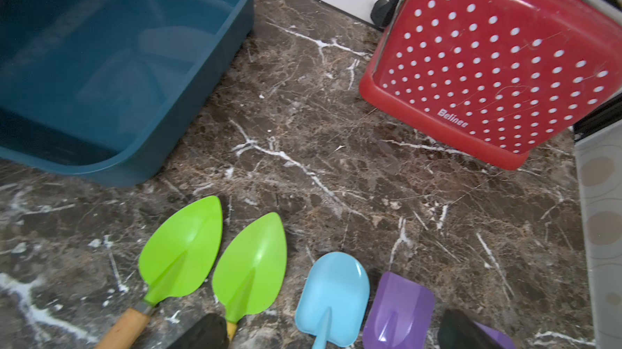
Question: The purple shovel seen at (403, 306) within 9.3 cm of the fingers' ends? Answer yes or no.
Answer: No

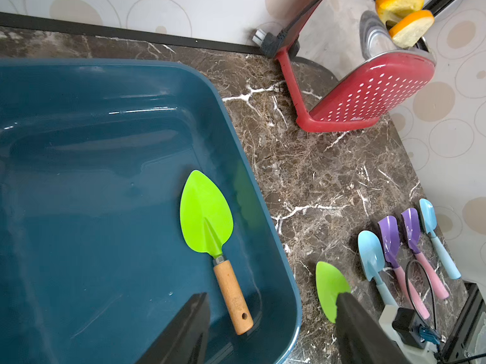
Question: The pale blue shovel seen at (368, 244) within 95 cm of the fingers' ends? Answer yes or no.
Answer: Yes

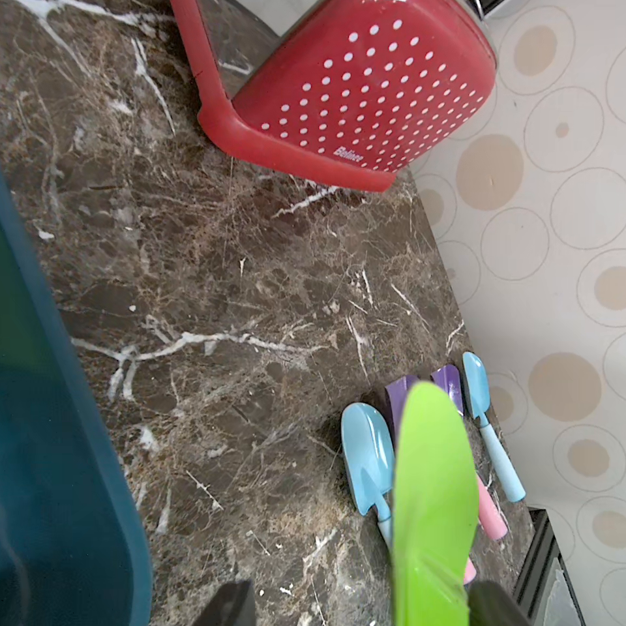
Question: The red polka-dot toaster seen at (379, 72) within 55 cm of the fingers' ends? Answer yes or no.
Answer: Yes

